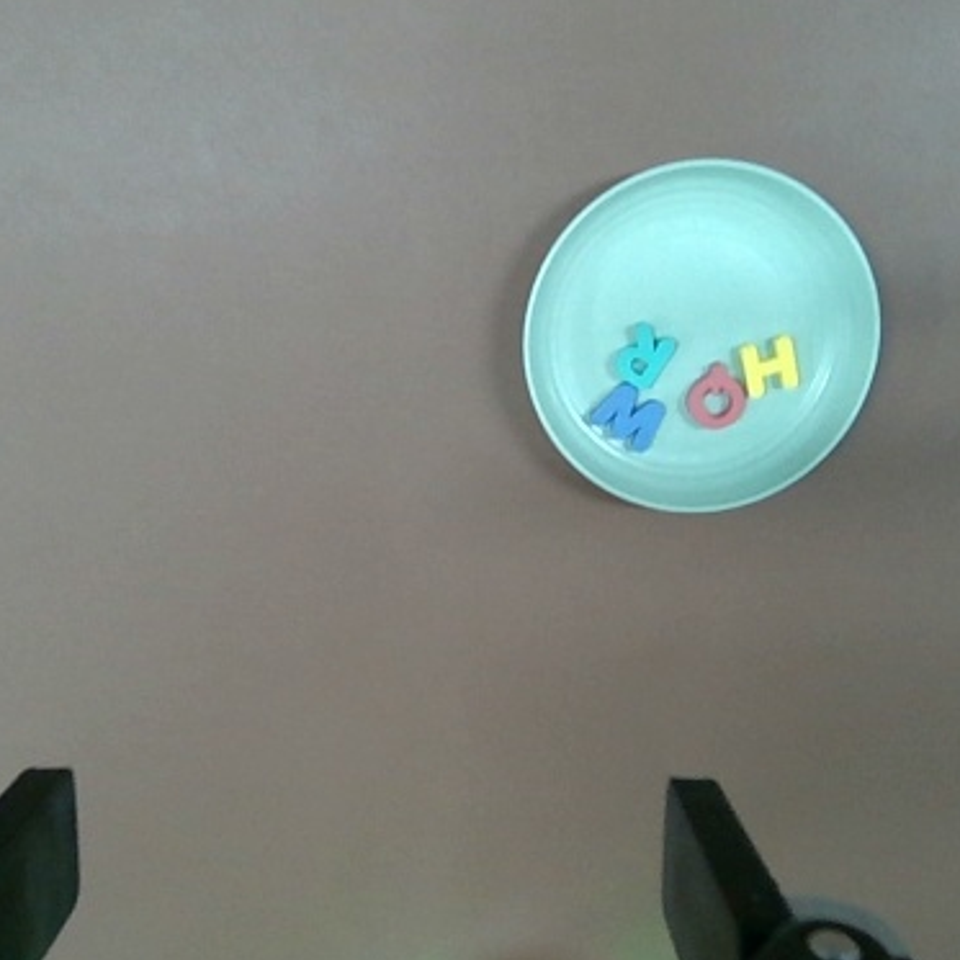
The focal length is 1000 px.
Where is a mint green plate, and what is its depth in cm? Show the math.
Position in the image: (711, 258)
Edge pixels: (526, 335), (878, 335)
Span in the image = 878 - 526 = 352 px
Physical span ≈ 20.0 cm
Depth = focal length × physical span / span in the image = 1000 × 20.0 / 352 = 56.8 cm
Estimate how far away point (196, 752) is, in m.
0.668
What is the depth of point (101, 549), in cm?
63.5
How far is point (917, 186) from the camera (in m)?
0.559
